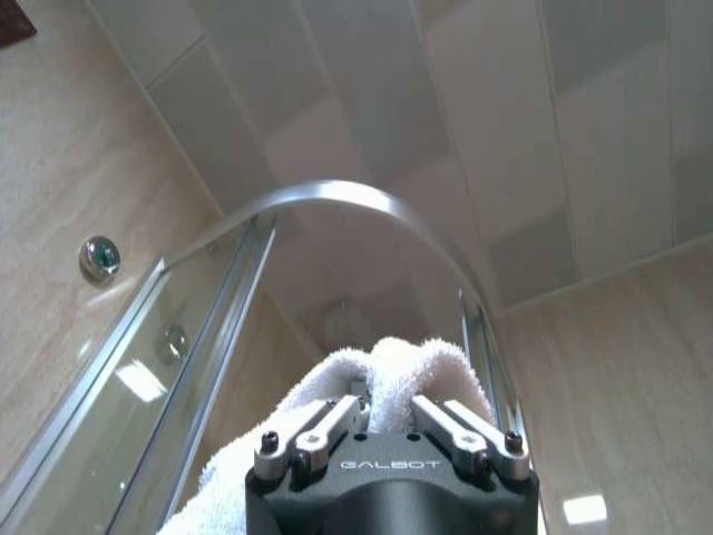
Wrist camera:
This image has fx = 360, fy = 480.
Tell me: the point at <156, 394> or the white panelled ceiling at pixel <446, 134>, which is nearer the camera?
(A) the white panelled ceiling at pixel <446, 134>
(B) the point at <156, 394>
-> B
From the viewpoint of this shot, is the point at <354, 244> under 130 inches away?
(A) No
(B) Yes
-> B
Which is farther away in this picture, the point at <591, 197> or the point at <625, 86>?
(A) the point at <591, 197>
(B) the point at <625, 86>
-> A
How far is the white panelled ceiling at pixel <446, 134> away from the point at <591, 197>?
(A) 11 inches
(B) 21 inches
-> B
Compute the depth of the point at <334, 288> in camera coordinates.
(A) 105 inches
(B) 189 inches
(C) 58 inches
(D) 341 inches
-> C
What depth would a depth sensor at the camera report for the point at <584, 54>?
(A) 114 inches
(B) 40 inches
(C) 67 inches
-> B
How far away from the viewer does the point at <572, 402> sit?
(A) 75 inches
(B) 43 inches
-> B
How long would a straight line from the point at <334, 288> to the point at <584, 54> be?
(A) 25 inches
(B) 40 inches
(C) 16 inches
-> B
